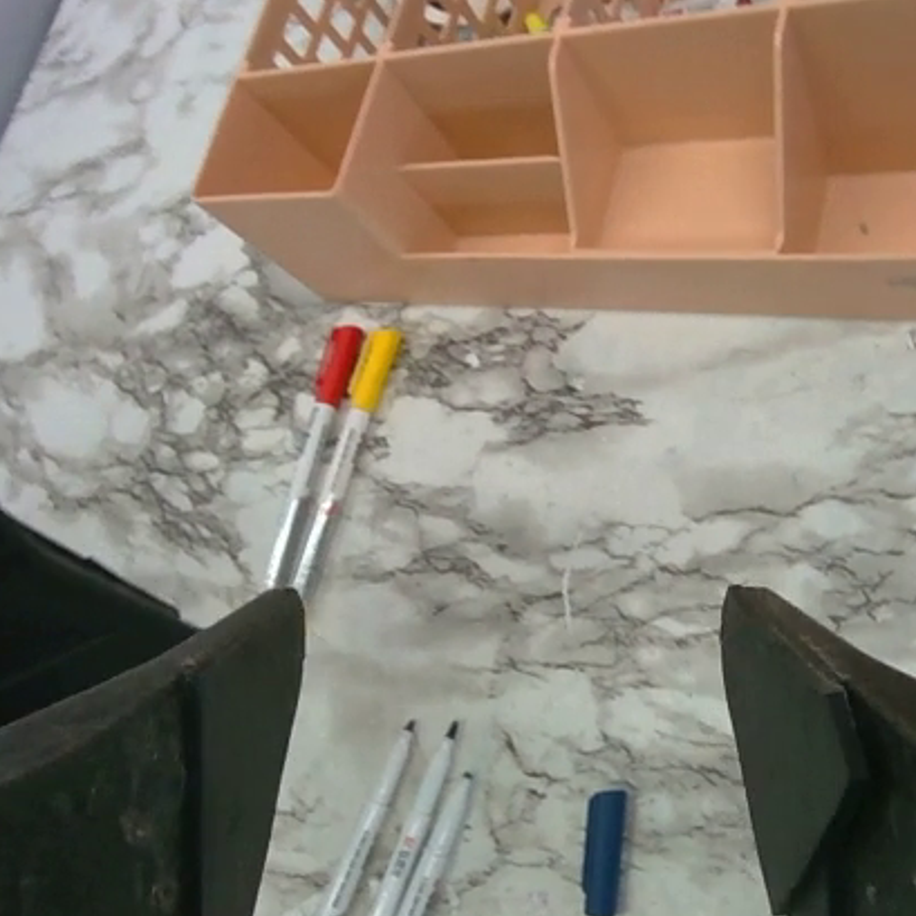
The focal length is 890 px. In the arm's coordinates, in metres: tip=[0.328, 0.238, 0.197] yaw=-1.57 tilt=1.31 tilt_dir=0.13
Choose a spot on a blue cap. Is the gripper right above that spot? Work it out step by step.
Blue cap: at (605, 827)
Spot straight below the gripper: (753, 732)
Error right in the image ≈ -0.051 m
Error up in the image ≈ -0.029 m
Image right, in the arm's axes = (cos(yaw), sin(yaw)) = (cos(-1.57), sin(-1.57)) = (0.001, -1.000)
Image up, in the arm's axes = (-sin(yaw), cos(yaw)) = (1.000, 0.001)
Move = error right · image right + error up · image up = -0.051 · (0.001, -1.000) + (-0.029) · (1.000, 0.001) = (-0.029, 0.051) m
Target = tip + move = (0.328, 0.238) + (-0.029, 0.051) = (0.299, 0.289) m
Length of the move = √((-0.029)² + 0.051²) = 0.059 m
Lined up (within 0.02 m)? 0.059 ≥ 0.02, so no
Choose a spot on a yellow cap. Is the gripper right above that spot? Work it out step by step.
Yellow cap: at (377, 359)
Spot straight below the gripper: (753, 732)
Error right in the image ≈ -0.151 m
Error up in the image ≈ 0.175 m
Image right, in the arm's axes = (cos(yaw), sin(yaw)) = (cos(-1.57), sin(-1.57)) = (0.001, -1.000)
Image up, in the arm's axes = (-sin(yaw), cos(yaw)) = (1.000, 0.001)
Move = error right · image right + error up · image up = -0.151 · (0.001, -1.000) + 0.175 · (1.000, 0.001) = (0.175, 0.151) m
Target = tip + move = (0.328, 0.238) + (0.175, 0.151) = (0.503, 0.389) m
Length of the move = √(0.175² + 0.151²) = 0.231 m
Lined up (within 0.02 m)? 0.231 ≥ 0.02, so no
